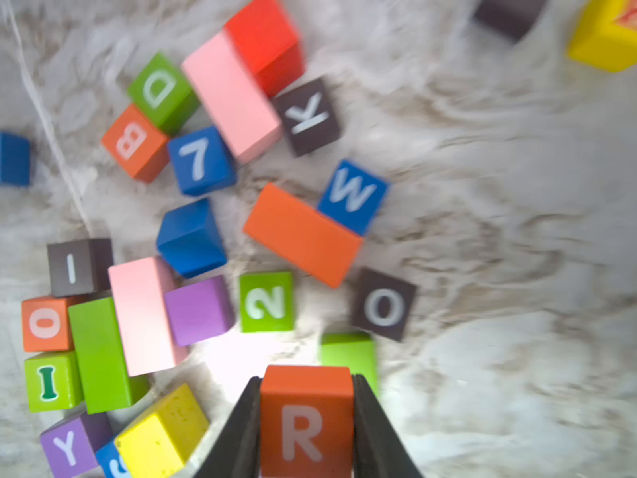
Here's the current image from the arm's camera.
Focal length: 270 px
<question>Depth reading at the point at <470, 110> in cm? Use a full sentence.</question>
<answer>By my estimate, the point at <470, 110> is 15.4 centimetres from the camera.</answer>
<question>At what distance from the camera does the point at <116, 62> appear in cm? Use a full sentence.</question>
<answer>Along the camera's viewing axis, the point at <116, 62> is 16.3 centimetres out.</answer>
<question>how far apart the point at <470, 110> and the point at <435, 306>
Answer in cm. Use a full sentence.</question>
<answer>A straight line from the point at <470, 110> to the point at <435, 306> would be 10.4 centimetres long.</answer>
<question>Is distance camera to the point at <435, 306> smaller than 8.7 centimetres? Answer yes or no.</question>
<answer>No</answer>
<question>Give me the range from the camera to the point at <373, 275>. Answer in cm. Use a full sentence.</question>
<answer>The estimated depth of the point at <373, 275> from the camera is 14.1 centimetres.</answer>
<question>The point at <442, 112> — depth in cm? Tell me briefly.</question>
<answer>The point at <442, 112> is at a depth of 15.4 centimetres.</answer>
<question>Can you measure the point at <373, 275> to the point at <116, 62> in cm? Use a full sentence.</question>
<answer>The straight-line distance between the point at <373, 275> and the point at <116, 62> is 19.9 centimetres.</answer>
